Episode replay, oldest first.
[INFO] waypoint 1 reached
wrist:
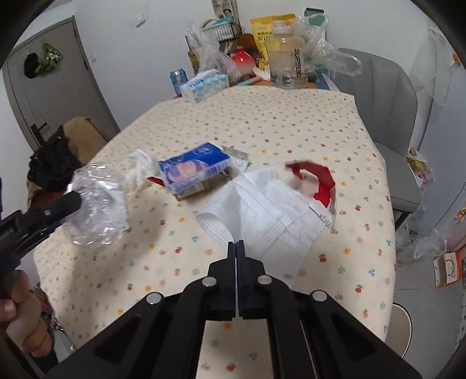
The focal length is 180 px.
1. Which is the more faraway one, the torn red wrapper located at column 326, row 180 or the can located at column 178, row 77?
can
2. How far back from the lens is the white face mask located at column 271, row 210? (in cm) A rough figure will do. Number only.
17
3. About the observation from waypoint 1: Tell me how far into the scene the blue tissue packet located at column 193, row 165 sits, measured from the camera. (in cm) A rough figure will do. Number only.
18
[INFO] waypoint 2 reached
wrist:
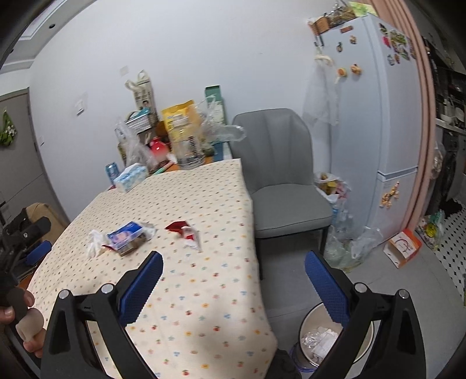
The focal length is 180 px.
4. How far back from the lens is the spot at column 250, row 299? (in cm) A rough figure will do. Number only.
22
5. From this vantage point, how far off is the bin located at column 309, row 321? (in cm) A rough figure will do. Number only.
43
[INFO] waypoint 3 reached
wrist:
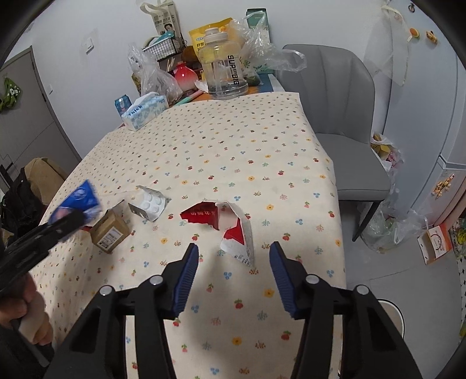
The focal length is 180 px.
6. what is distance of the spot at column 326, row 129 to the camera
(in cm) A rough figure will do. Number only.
76
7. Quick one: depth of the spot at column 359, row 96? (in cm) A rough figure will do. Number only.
56
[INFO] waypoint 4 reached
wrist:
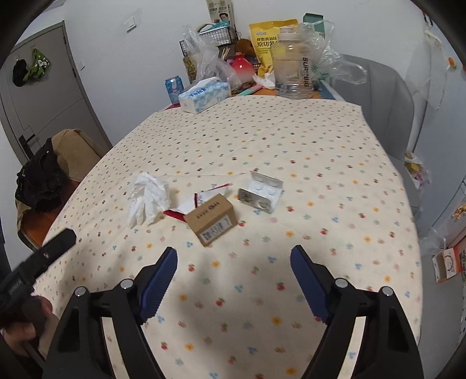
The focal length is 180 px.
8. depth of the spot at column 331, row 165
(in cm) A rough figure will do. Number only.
23
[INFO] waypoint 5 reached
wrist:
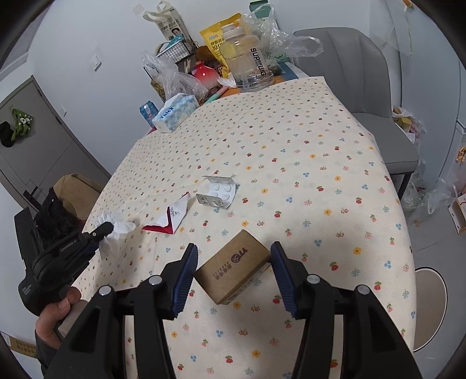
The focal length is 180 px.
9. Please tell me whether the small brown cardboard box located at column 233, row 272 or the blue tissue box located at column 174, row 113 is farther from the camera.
blue tissue box
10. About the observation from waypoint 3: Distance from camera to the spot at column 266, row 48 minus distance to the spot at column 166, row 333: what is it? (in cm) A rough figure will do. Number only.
24
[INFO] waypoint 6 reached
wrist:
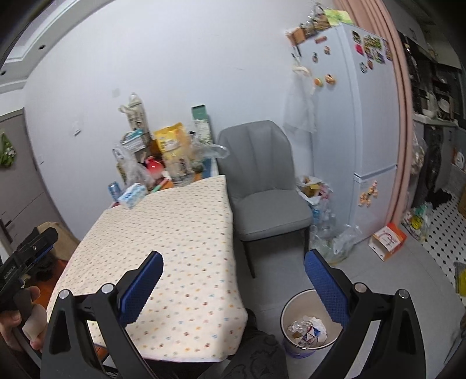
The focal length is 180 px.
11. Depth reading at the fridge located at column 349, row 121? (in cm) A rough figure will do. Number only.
74
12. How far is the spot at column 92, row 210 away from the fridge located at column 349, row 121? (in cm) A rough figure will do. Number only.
211
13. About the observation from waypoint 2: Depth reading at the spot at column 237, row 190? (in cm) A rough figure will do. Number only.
48
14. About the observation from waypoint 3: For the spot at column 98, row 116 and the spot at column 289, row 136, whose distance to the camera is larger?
spot at column 98, row 116
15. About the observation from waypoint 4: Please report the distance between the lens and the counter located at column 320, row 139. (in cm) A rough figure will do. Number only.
28
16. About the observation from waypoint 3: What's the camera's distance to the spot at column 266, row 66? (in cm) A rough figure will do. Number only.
42
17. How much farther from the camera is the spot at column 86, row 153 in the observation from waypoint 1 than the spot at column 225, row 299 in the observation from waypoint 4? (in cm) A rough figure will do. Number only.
35
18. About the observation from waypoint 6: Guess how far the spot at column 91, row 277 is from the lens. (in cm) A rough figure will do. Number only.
40
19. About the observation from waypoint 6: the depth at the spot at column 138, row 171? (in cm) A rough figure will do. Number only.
90
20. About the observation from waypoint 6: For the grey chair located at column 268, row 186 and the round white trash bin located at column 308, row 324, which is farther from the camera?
grey chair
